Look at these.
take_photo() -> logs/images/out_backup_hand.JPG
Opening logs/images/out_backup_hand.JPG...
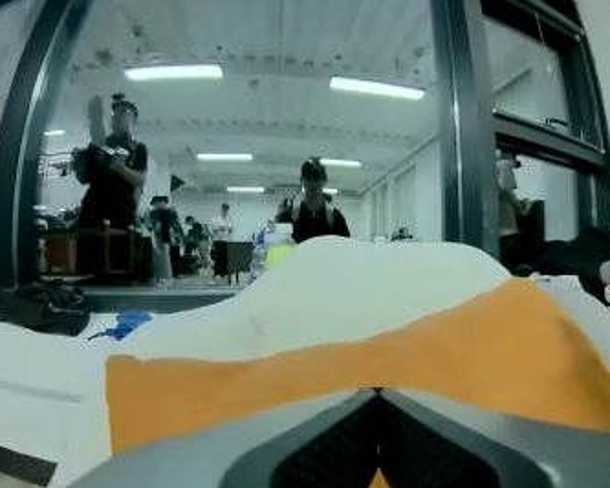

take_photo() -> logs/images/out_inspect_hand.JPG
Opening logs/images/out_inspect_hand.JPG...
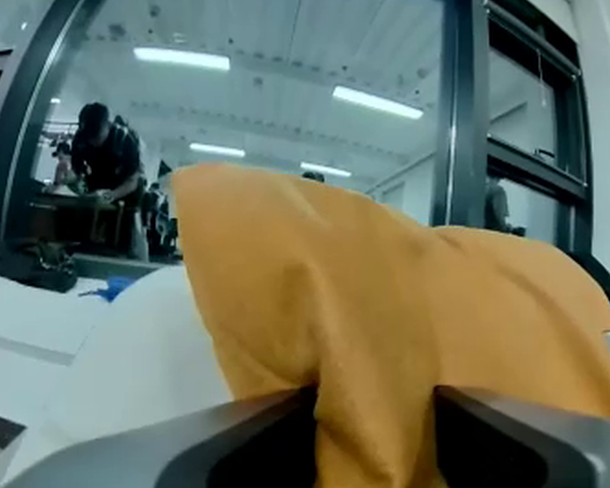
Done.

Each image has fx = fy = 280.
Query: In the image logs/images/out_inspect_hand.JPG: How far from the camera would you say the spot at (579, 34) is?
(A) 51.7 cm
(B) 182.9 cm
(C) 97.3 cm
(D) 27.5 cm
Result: C
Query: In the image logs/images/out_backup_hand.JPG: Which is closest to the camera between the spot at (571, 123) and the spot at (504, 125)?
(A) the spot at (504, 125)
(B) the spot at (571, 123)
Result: A
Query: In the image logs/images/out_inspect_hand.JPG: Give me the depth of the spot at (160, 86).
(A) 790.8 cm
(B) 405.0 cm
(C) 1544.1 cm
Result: B
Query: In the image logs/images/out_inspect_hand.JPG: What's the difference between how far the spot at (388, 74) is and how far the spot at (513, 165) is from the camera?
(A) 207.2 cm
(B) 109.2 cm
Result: A
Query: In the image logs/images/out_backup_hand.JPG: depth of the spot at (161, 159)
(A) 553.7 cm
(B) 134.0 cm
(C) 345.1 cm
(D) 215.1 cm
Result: A
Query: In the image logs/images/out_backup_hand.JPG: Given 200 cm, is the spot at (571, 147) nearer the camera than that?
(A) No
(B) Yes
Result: B
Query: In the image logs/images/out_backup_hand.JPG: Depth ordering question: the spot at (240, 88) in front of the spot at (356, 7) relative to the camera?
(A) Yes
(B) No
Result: B
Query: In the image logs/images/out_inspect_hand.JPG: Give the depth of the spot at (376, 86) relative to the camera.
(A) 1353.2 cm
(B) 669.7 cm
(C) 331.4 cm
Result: C
